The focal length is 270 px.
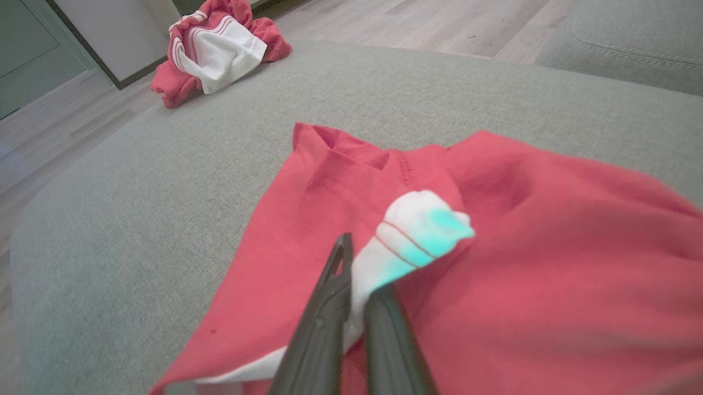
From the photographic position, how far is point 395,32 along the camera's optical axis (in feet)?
4.09

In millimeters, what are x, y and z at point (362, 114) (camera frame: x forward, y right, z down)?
(221, 9, -86)

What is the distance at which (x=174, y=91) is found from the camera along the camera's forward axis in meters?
0.32

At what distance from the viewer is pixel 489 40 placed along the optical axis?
1031 mm

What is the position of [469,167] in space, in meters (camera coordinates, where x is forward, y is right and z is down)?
(0.108, 0.047, -0.021)

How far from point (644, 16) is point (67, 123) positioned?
7.668 ft

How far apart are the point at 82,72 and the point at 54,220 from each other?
289.3 cm

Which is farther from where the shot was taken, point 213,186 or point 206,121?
point 206,121

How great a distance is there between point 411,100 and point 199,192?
0.608 feet

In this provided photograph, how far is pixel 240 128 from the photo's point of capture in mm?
255

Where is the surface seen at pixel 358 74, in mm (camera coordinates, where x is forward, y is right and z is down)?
(274, 7, -148)

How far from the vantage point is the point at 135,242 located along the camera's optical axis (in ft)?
0.65

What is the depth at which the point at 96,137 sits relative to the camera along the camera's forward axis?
1260 mm

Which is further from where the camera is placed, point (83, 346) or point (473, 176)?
point (83, 346)

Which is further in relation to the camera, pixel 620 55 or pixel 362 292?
pixel 620 55

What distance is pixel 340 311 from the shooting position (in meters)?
0.07

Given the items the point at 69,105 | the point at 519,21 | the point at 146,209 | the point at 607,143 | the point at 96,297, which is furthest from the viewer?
the point at 69,105

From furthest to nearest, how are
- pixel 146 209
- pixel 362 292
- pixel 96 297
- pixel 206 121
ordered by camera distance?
pixel 206 121 > pixel 146 209 > pixel 96 297 > pixel 362 292

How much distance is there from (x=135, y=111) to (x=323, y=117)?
1.60 meters

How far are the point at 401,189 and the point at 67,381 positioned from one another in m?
0.23

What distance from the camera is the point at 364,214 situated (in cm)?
11.2

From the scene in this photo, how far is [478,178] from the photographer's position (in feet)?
0.36

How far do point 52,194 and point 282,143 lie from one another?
0.31 metres
